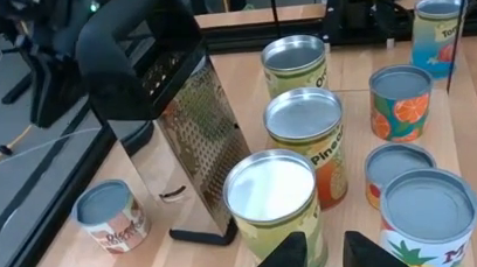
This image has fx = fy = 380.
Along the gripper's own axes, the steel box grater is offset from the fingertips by 11.2 cm left, 1.4 cm up and 20.4 cm forward.
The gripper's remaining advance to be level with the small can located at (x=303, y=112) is 22.5 cm.
